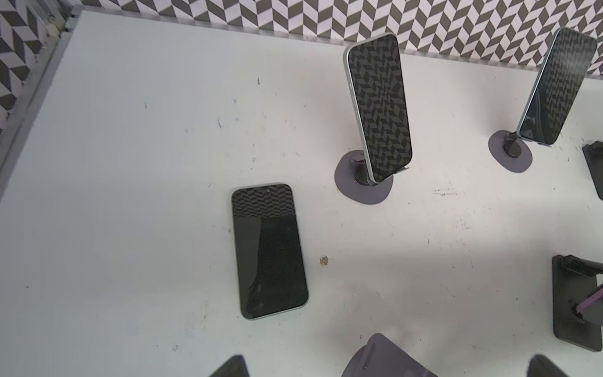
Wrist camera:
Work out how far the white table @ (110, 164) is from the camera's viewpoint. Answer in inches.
Depth: 16.8 in.

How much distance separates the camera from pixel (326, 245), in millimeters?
I'd estimate 376 mm.

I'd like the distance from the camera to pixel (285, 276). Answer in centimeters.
The camera is 35.1 cm from pixel (285, 276).

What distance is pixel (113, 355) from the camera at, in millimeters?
Roughly 331 mm.

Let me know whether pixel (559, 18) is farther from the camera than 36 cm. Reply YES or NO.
YES

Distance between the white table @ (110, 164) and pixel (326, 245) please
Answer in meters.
I'd say 0.269 m.

